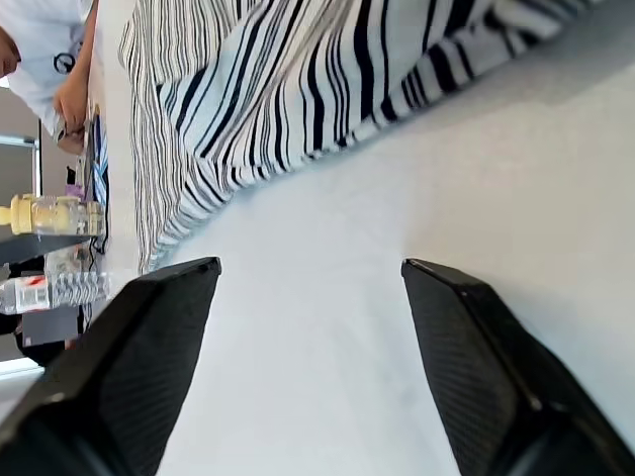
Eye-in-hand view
Input: Determine whether the spot at pixel (x=624, y=91) is positioned farther from the camera than the spot at pixel (x=160, y=213).
Output: no
Input: Tell me how far it is between the striped cloth at pixel (x=297, y=86) and the spot at pixel (x=550, y=273).
Output: 116 millimeters
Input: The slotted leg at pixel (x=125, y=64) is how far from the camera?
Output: not in view
Input: In this picture, how far from the camera is the spot at pixel (x=126, y=50)?
Output: 441 millimeters
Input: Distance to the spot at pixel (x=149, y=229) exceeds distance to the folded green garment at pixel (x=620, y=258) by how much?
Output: can't see any folded green garment
